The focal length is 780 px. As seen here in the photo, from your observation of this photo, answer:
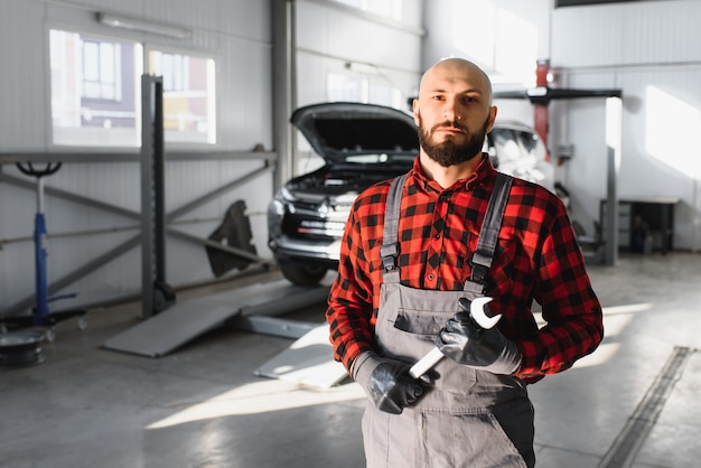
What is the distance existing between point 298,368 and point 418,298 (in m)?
3.89

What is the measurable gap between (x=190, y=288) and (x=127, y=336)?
9.28 feet

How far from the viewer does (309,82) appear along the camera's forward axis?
1123 centimetres

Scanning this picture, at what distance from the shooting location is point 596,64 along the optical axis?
13.3 m

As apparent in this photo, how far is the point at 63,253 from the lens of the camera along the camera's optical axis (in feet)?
25.5

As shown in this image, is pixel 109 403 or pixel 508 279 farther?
pixel 109 403

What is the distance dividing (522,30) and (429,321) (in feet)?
43.0

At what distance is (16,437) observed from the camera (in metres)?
4.32

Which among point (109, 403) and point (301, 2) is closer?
point (109, 403)

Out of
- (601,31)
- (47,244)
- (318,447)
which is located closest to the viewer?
(318,447)

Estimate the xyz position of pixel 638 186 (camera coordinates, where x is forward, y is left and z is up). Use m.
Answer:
(13.12, -4.83, 0.80)

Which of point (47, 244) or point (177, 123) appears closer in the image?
point (47, 244)

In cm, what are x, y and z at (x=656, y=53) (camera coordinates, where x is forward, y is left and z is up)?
(1286, -503, 297)

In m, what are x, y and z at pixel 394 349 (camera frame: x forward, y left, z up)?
(1.77, -0.10, -0.26)

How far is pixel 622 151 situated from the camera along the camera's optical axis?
1325cm

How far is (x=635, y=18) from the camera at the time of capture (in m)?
13.0

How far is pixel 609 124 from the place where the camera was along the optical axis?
11.0 m

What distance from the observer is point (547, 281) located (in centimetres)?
179

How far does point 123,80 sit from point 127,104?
10.4 inches

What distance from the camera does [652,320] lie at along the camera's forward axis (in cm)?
744

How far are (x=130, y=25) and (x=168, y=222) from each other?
2202mm

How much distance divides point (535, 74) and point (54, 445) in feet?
37.2

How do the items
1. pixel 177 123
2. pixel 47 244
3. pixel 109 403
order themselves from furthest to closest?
pixel 177 123
pixel 47 244
pixel 109 403
